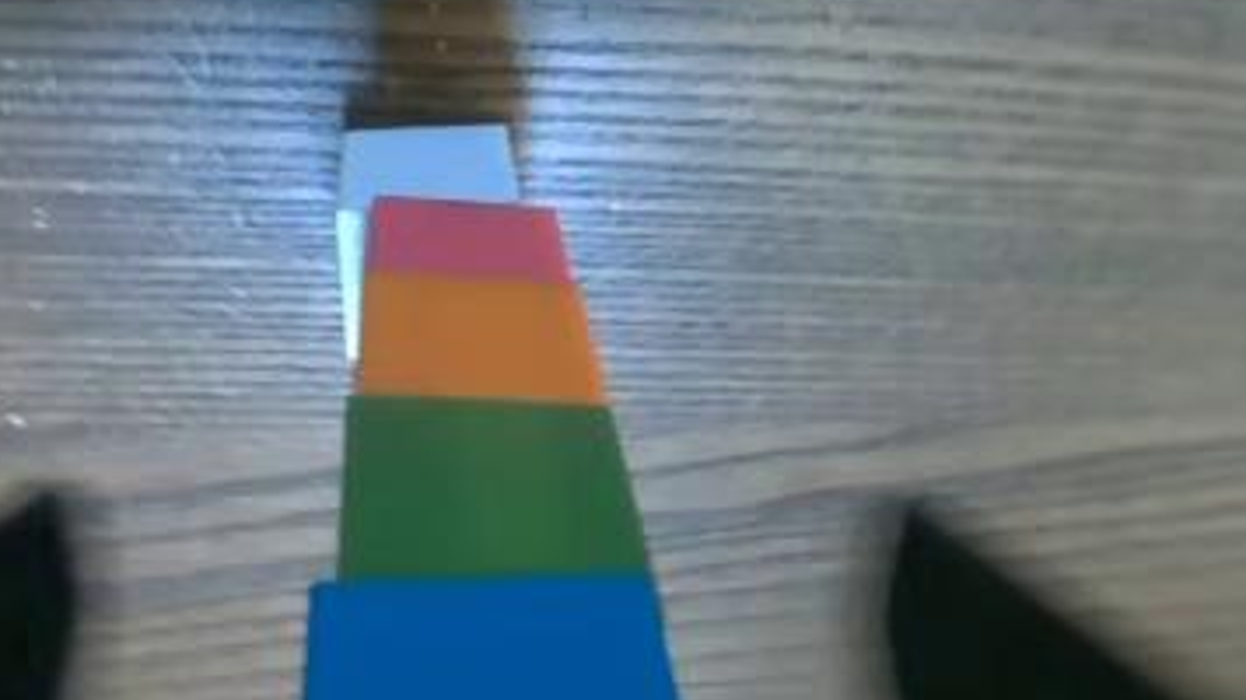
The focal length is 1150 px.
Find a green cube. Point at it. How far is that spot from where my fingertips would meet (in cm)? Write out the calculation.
Where the fingertips would meet: at (474, 549), depth ≈ 9.9 cm
Green cube: at (488, 484), depth ≈ 9.2 cm
Forward = object depth - fingertip depth = 9.2 - 9.9 = -0.7 cm
Right of the fingertips ≈ 0.1 cm
Down from the fingertips ≈ -0.7 cm
Distance = √(forward² + right² + down²) = √((-0.7)² + 0.1² + (-0.7)²) = 1.0 cm
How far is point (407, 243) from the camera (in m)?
0.13
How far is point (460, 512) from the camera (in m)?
0.09
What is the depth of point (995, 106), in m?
0.19
